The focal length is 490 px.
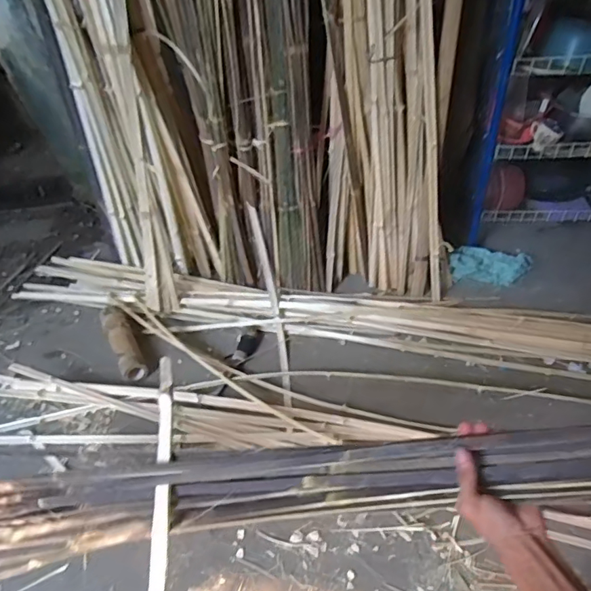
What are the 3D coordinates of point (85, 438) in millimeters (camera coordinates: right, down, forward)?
(-597, 425, 1442)

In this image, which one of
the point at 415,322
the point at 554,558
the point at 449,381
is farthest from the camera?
the point at 415,322

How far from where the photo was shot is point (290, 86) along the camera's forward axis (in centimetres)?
146.7

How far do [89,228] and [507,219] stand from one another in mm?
1705

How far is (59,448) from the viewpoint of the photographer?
4.689ft

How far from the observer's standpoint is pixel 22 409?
61.74 inches

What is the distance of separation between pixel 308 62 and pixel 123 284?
100.7 cm

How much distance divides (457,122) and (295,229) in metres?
0.653

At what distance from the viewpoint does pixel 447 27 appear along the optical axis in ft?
4.534

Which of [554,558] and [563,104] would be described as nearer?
[554,558]

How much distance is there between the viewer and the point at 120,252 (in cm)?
195.5

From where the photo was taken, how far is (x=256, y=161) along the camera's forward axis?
1.623m

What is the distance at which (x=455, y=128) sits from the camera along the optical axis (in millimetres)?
1700

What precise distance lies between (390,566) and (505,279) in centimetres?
107.5

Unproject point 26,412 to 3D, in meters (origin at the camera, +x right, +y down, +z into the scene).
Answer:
(-0.814, 0.373, 1.567)

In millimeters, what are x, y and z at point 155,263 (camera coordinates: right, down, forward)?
(-449, -87, 1722)

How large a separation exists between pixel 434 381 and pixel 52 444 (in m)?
1.120

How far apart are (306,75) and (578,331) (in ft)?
3.616

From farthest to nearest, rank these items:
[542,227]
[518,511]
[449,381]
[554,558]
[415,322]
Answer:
[542,227], [415,322], [449,381], [518,511], [554,558]

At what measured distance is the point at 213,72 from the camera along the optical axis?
1.527m

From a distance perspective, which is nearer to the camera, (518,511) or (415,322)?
(518,511)

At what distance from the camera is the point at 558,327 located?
1.479 metres

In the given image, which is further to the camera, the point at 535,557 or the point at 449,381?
the point at 449,381
